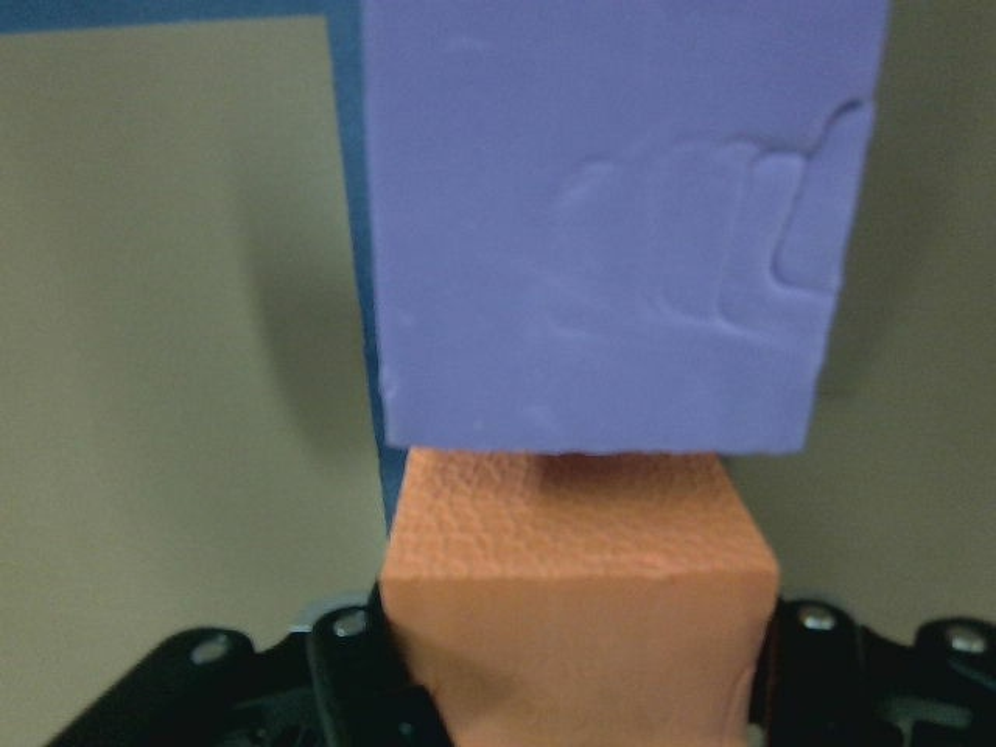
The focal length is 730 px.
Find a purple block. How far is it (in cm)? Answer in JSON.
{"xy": [607, 217], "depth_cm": 8.9}
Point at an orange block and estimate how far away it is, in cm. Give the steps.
Position in the image: (576, 576)
Endpoints: (383, 597), (772, 605)
Size in the image = sqrt((772 - 383)**2 + (605 - 597)**2) = 389 px
Actual size ~ 5.7 cm
Depth = focal length * actual size / size in the image = 730 * 5.7 / 389 = 10.7 cm
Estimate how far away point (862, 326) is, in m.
0.157
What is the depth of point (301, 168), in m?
0.147
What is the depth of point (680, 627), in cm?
10.8
